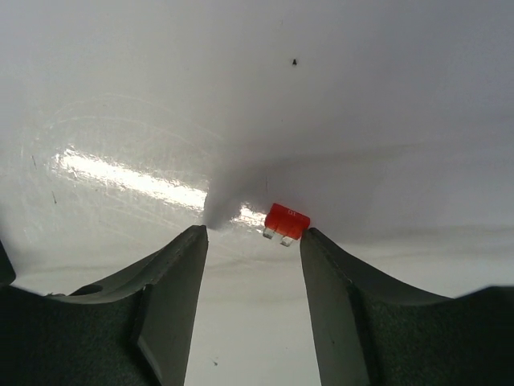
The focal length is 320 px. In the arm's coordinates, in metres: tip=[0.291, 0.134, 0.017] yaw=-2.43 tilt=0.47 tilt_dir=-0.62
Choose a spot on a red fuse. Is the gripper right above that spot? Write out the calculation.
Red fuse: at (284, 221)
Going straight down, the gripper lands at: (248, 228)
Gap right in the picture ≈ 0.017 m
Gap up in the picture ≈ 0.006 m
Picture right, in the arm's axes = (cos(yaw), sin(yaw)) = (cos(-2.43), sin(-2.43)) = (-0.757, -0.653)
Picture up, in the arm's axes = (-sin(yaw), cos(yaw)) = (0.653, -0.757)
Move = gap right * picture right + gap up * picture up = 0.017 * (-0.757, -0.653) + 0.006 * (0.653, -0.757) = (-0.009, -0.016) m
Target = tip + move = (0.291, 0.134) + (-0.009, -0.016) = (0.282, 0.118) m
Length of the move = sqrt((-0.009)^2 + (-0.016)^2) = 0.018 m
Lined up (within 0.02 m)? 0.018 < 0.02, so yes
